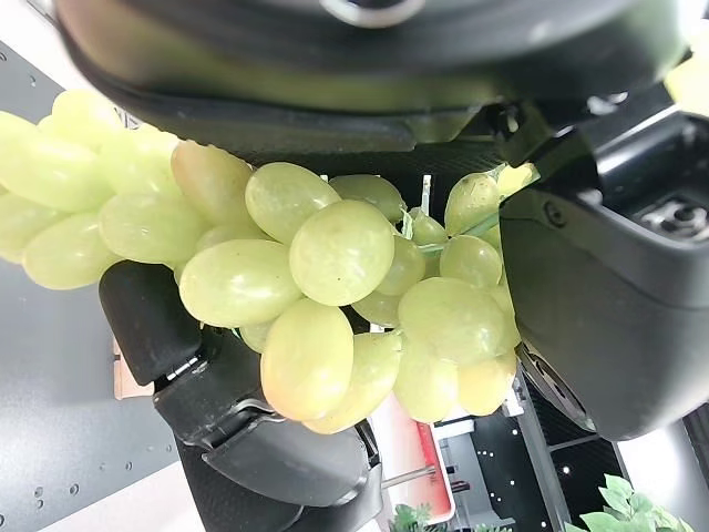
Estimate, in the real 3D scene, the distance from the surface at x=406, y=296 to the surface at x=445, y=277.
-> 1.3 centimetres
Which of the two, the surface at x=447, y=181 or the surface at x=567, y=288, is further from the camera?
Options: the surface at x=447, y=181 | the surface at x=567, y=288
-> the surface at x=447, y=181
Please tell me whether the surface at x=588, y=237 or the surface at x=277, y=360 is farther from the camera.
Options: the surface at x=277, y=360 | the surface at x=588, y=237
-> the surface at x=277, y=360
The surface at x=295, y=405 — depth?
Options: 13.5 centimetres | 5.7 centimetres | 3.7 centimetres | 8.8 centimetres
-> 8.8 centimetres
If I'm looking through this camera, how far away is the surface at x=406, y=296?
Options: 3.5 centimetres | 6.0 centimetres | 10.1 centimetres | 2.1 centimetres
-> 10.1 centimetres
